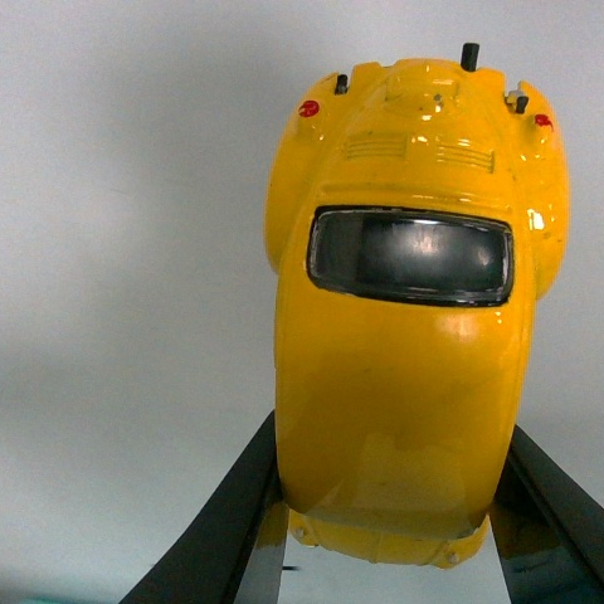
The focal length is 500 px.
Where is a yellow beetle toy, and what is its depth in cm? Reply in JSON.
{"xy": [413, 378], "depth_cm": 6.6}
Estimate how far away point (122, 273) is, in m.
0.176
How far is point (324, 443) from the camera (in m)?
0.071
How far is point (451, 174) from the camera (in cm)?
6.5
